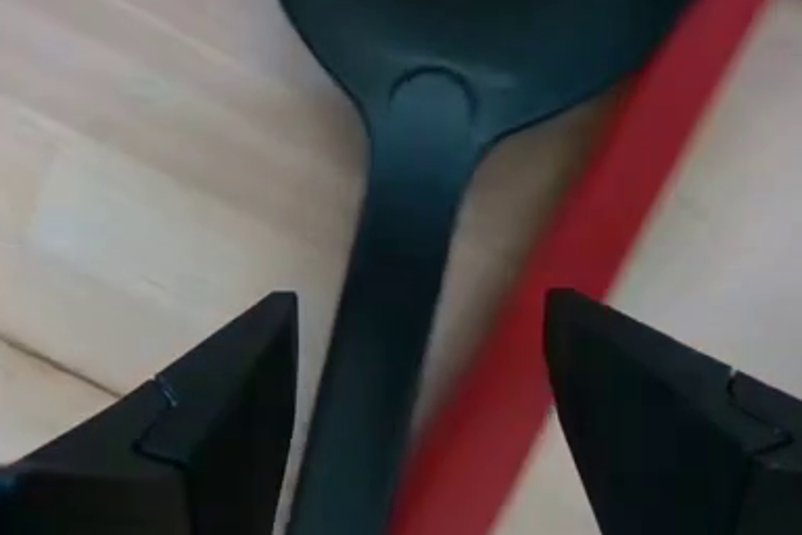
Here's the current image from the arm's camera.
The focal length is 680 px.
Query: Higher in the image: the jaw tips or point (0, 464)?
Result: the jaw tips
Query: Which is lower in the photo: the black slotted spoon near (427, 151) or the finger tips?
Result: the finger tips
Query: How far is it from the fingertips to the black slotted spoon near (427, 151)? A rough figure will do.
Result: 3 cm
